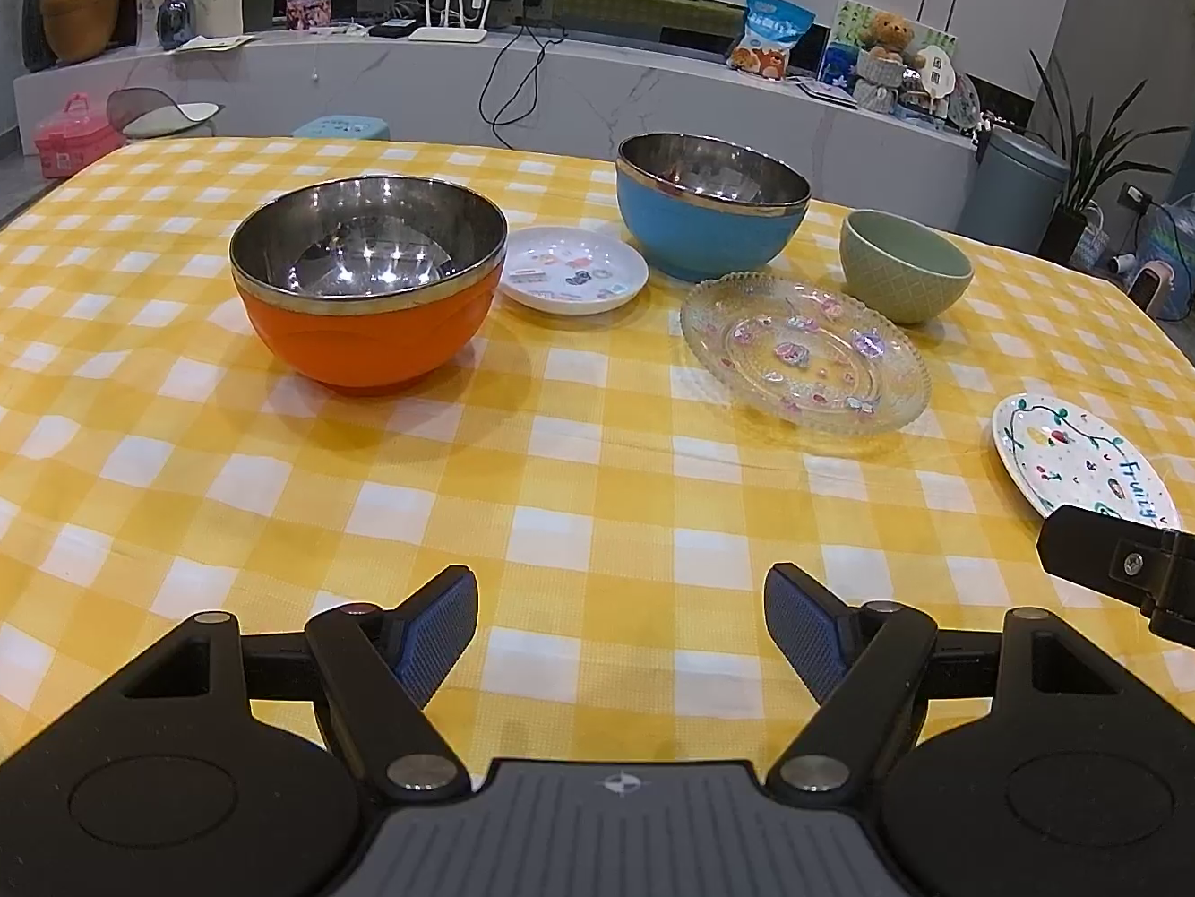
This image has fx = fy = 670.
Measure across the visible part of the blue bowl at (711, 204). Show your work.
True span: about 11.0 cm
Opposite edges: (618, 199), (801, 221)
Apparent span = sqrt((801 - 618)^2 + (221 - 199)^2) = 184 px
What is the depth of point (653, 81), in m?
1.494
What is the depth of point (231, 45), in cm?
138.7
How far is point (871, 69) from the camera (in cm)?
152.7
